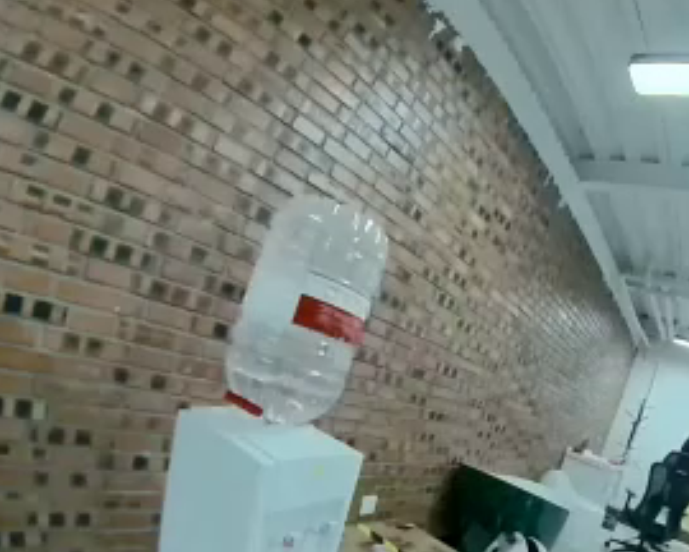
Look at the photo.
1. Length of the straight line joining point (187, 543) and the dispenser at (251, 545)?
roughly 7.4 in
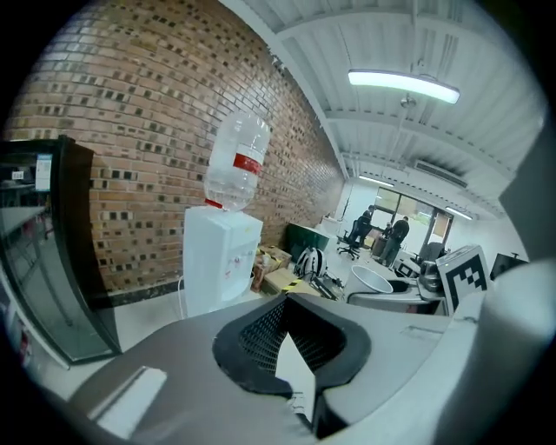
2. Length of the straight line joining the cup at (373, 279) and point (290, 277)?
roughly 46.7 in
